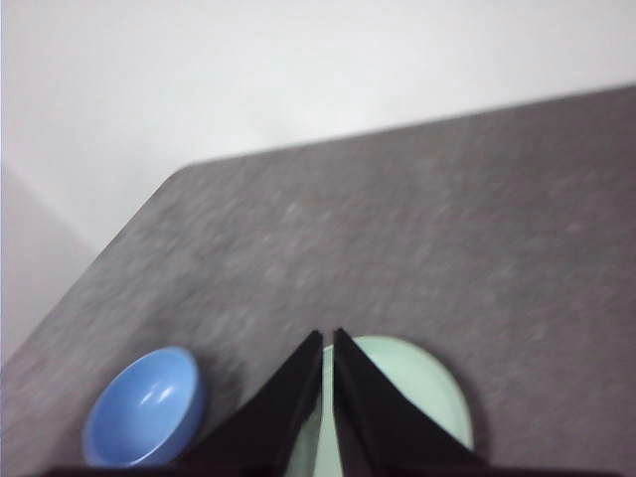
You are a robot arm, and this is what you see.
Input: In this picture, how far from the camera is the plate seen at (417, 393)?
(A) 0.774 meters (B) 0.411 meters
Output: B
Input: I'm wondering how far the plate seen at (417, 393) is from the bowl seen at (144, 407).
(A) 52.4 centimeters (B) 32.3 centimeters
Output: B
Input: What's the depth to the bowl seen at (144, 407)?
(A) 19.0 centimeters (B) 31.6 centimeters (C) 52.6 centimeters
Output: C
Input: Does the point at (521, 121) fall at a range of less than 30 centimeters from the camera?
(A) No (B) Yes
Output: A
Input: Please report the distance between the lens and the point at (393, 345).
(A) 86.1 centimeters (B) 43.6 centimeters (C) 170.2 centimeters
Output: B
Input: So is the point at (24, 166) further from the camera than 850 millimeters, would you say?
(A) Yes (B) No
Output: A
